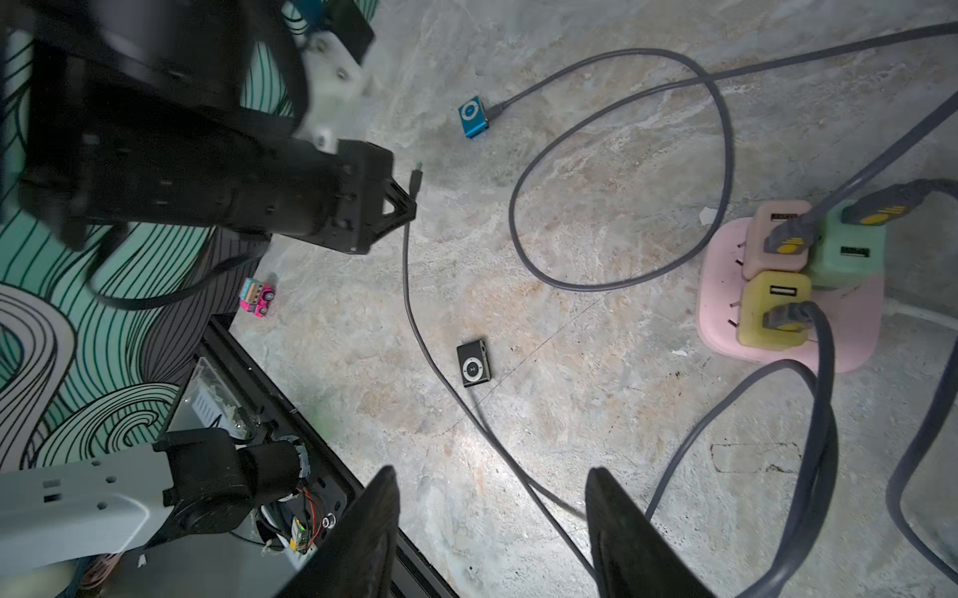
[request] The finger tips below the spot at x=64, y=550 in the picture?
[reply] No
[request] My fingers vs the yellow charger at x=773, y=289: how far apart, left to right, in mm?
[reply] 169mm right
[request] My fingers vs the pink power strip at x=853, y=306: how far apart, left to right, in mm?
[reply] 236mm right
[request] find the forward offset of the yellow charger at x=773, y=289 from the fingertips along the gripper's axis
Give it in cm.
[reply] 12.0cm
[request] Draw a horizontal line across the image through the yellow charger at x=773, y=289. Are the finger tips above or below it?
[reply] Below
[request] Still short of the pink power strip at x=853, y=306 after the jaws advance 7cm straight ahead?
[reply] Yes
